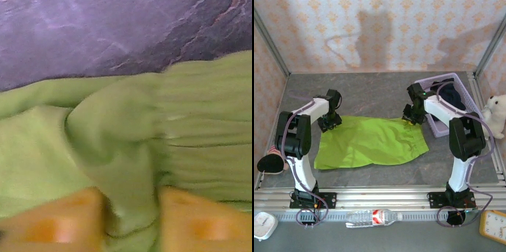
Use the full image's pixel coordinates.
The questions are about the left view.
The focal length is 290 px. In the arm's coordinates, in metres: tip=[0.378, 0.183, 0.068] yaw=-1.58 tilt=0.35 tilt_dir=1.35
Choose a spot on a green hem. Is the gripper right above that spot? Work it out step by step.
Green hem: pixel (129, 160)
Going straight down, the gripper lands at: (138, 189)
Error right in the image ≈ -0.006 m
Error up in the image ≈ 0.005 m
Image right, in the arm's axes = (cos(yaw), sin(yaw)) = (cos(-1.58), sin(-1.58)) = (-0.009, -1.000)
Image up, in the arm's axes = (-sin(yaw), cos(yaw)) = (1.000, -0.009)
Move = error right × image right + error up × image up = -0.006 × (-0.009, -1.000) + 0.005 × (1.000, -0.009) = (0.005, 0.006) m
New position = tip + move = (0.378, 0.183) + (0.005, 0.006) = (0.383, 0.189) m
Distance to move = √(0.005² + 0.006²) = 0.008 m
Lined up (within 0.02 m)? 0.008 < 0.02, so yes
